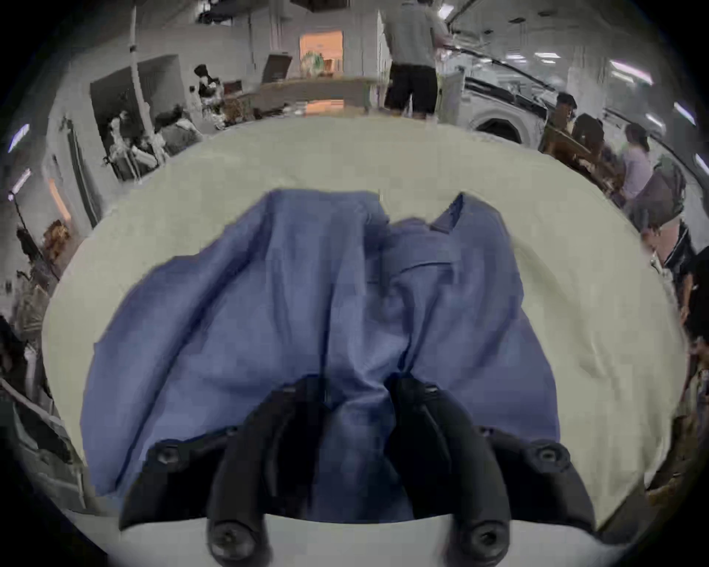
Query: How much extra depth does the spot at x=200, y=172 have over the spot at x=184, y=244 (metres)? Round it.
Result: approx. 0.10 m
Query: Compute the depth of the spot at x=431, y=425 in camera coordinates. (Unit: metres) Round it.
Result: approx. 0.08 m
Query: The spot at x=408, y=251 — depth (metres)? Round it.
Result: approx. 0.16 m
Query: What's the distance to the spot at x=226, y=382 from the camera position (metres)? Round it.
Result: approx. 0.12 m
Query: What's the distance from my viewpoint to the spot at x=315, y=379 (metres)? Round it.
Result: approx. 0.12 m
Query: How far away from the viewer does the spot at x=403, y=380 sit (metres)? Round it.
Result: approx. 0.12 m
